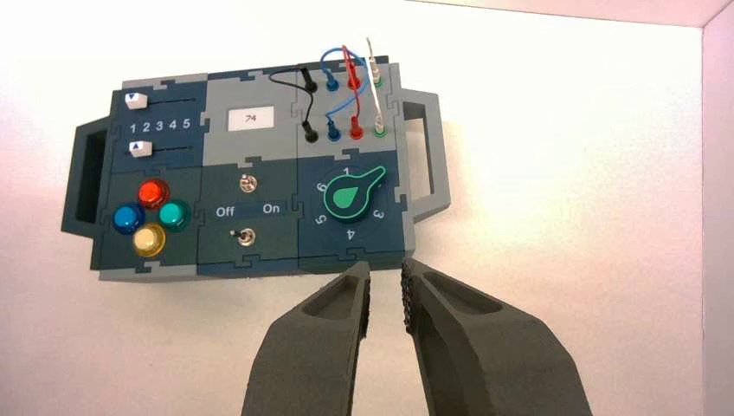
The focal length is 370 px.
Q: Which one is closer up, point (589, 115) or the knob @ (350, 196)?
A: knob @ (350, 196)
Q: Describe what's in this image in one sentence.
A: A modular task board with sliders, coloured buttons, toggle switches, a rotary dial and plugged cables sits on a pale surface, with a dark two-fingered gripper in the foreground.
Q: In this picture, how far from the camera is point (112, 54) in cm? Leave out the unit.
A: 52.4
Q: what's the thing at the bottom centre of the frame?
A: dark gripper fingers
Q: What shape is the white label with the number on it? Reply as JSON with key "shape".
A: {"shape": "rectangle"}
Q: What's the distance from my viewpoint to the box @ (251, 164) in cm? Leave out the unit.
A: 37.3
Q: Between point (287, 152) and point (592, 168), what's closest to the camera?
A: point (287, 152)
